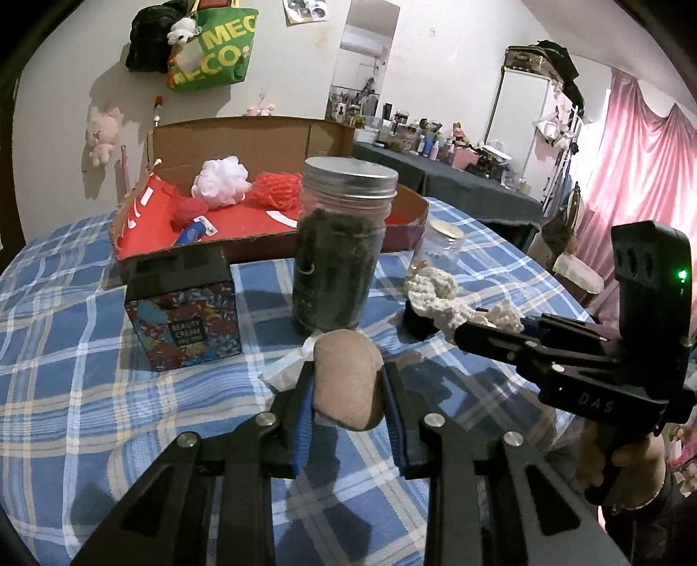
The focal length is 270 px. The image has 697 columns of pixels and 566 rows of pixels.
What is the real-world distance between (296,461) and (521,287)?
37.6cm

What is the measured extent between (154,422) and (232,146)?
0.423 meters

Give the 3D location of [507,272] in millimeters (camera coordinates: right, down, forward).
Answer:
(255, -48, 374)

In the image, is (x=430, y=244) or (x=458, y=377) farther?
(x=430, y=244)

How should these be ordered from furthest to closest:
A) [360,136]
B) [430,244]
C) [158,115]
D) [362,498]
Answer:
[360,136] → [158,115] → [430,244] → [362,498]

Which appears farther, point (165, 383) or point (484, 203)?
point (484, 203)

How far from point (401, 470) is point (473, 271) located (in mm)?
337

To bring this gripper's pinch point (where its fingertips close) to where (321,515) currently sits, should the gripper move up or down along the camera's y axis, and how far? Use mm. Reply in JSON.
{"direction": "down", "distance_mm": 75}

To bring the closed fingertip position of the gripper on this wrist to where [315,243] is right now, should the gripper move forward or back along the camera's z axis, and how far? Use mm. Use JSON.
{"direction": "forward", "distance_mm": 23}

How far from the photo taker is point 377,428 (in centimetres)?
15.2

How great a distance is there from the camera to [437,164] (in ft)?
3.654

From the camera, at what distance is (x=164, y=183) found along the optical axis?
0.332 m

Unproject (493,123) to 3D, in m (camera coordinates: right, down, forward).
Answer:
(1.100, -1.363, 1.480)

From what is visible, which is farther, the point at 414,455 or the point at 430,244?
the point at 430,244

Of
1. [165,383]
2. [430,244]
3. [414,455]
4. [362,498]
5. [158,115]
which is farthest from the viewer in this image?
[158,115]

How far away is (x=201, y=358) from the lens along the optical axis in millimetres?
160

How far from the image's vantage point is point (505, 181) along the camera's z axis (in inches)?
50.48

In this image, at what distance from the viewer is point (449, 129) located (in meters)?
1.434

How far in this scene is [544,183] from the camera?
1.494 metres

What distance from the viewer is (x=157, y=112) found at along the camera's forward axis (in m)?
0.686

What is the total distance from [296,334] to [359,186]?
12.1 cm

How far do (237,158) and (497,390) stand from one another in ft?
1.602

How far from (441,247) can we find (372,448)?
0.174m

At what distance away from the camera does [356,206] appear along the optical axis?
13.5 cm

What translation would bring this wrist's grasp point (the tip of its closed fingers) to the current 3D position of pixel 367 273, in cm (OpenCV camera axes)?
(1.2, -5.3, 4.4)

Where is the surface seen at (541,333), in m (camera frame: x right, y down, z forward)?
(0.134, 0.022, 0.150)

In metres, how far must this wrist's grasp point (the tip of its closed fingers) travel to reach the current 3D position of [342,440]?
0.048
